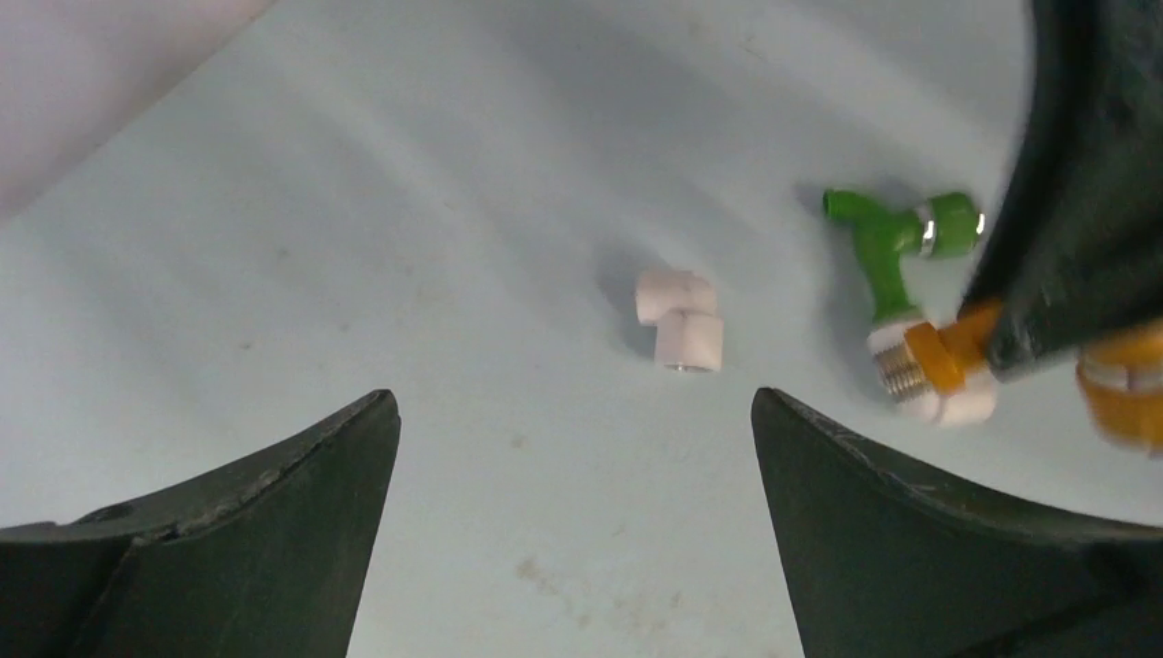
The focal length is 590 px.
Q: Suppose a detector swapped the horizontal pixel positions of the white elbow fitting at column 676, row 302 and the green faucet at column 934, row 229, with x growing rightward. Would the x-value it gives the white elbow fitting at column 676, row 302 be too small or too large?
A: too large
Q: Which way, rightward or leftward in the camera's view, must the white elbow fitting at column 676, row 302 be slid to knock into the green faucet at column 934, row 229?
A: rightward
